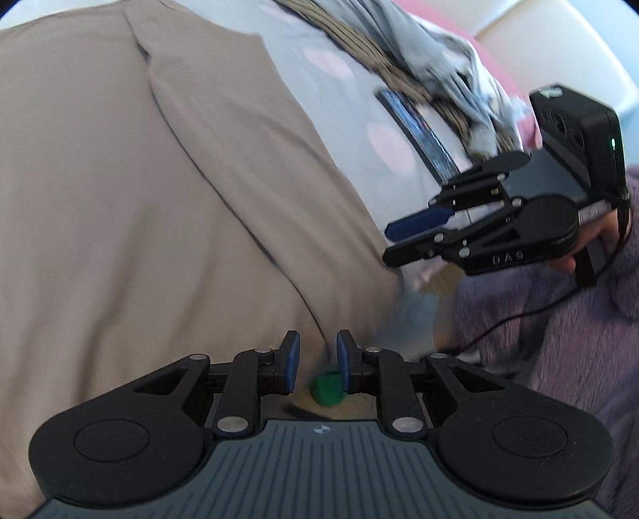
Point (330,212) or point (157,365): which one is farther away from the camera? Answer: point (330,212)
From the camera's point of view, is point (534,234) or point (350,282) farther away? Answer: point (350,282)
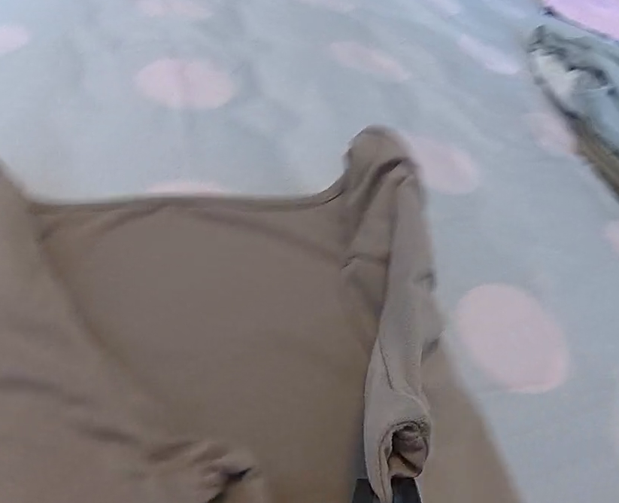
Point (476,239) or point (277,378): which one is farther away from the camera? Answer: point (476,239)
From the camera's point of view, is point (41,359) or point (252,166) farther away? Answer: point (252,166)
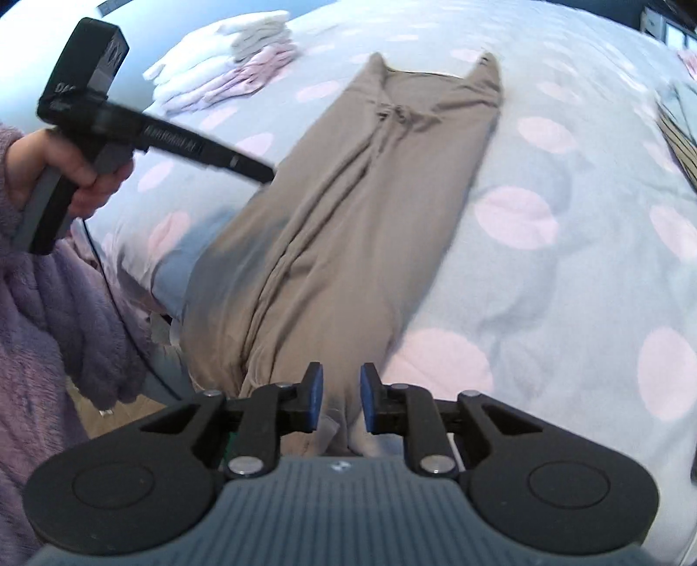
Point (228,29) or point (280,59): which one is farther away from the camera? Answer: point (280,59)
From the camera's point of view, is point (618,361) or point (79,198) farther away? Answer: point (79,198)
